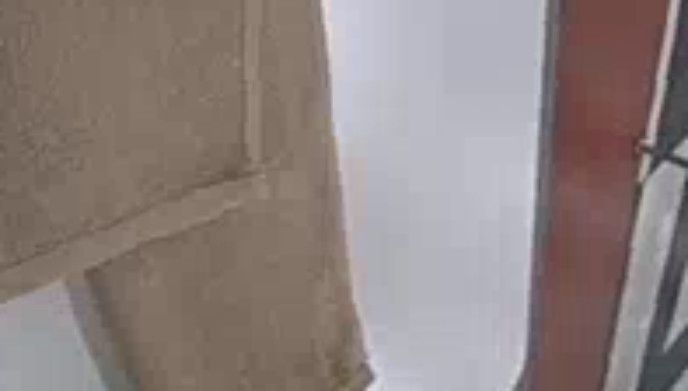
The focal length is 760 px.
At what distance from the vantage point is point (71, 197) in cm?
30.1

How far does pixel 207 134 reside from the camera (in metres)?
0.352

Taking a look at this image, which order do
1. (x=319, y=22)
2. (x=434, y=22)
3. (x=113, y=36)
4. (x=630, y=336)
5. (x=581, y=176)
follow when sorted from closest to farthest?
(x=113, y=36), (x=319, y=22), (x=434, y=22), (x=581, y=176), (x=630, y=336)

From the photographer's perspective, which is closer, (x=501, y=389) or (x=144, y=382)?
(x=144, y=382)

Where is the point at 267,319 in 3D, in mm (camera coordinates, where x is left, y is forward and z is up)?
(46, 446, -72)

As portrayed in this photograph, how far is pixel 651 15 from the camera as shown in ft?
9.749

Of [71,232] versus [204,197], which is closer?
[71,232]

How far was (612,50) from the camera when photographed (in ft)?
9.299

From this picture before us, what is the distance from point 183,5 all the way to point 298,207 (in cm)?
15.2

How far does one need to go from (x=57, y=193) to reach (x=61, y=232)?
0.018 meters

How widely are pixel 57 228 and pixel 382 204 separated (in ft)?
0.844

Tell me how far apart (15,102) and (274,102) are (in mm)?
143

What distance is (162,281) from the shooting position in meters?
0.370

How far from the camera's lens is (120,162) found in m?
0.315

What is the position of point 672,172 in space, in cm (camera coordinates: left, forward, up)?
(-158.5, 396.0, 11.8)

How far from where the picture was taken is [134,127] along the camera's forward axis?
315 millimetres

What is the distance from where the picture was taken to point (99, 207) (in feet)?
1.029

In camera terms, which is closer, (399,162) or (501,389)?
(399,162)

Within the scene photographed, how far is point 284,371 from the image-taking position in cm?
47.2

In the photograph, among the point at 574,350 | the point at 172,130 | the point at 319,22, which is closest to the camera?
the point at 172,130

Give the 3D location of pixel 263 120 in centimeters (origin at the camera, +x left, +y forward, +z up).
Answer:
(4.1, 37.9, 3.8)

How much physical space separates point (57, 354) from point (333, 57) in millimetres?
211

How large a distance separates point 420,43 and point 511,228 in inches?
10.44
